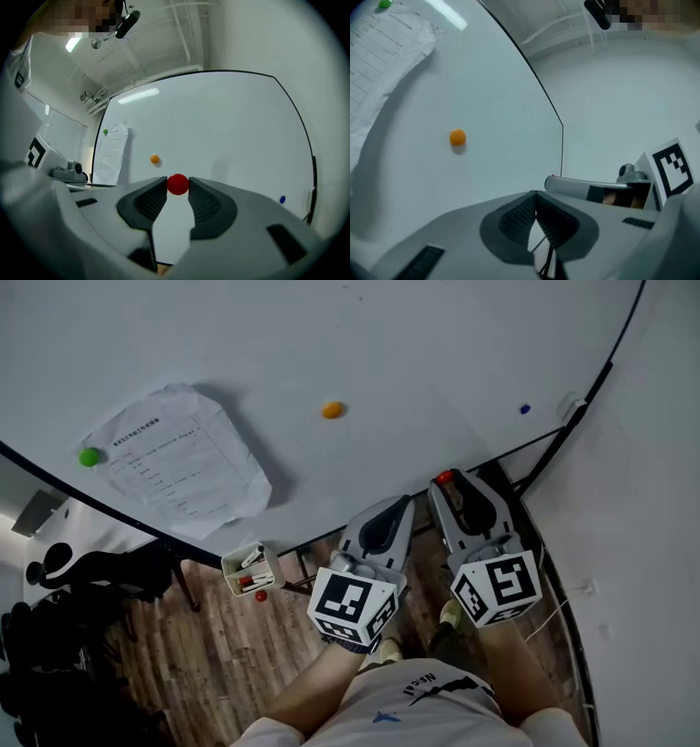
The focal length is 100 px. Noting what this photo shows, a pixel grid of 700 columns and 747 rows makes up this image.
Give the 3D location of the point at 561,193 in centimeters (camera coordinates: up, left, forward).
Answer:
(-6.4, -4.3, 10.2)

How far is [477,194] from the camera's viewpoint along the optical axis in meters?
0.180

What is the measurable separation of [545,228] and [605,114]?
1036mm

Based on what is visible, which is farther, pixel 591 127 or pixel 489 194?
pixel 591 127

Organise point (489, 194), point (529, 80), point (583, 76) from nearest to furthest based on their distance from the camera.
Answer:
point (489, 194) → point (529, 80) → point (583, 76)

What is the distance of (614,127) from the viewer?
654 millimetres

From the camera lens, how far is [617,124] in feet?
2.096

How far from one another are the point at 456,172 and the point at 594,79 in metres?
1.447

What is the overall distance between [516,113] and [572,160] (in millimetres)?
701

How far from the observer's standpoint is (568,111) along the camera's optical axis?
97.0cm

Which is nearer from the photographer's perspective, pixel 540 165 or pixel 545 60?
pixel 540 165

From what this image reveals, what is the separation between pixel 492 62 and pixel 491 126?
0.596 feet

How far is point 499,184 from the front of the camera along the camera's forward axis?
0.230 meters

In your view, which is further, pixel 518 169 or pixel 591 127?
pixel 591 127

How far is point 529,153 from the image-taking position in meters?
0.360

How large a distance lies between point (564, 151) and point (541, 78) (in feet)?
4.218

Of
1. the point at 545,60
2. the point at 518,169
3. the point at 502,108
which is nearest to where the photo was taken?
the point at 502,108

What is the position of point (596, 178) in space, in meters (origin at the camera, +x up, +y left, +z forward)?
(-0.303, -0.563, 0.628)

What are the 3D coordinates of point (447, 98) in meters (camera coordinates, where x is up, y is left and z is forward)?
(0.074, 0.138, 0.144)

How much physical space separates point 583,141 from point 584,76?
0.889 m

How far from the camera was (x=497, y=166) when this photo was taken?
233 mm

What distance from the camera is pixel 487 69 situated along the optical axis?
0.215m

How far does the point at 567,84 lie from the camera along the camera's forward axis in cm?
110.3
